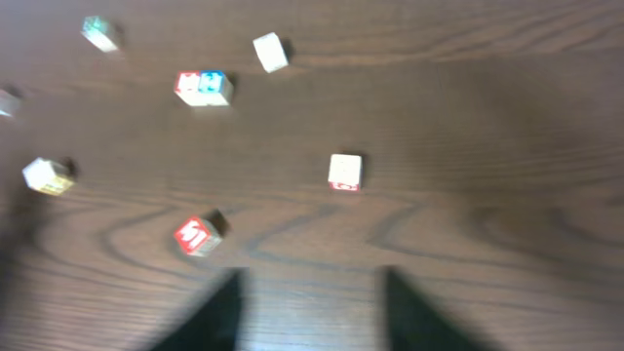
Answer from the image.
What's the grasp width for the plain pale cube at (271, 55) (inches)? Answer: About 1.3 inches across.
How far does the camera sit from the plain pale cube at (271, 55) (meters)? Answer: 0.402 meters.
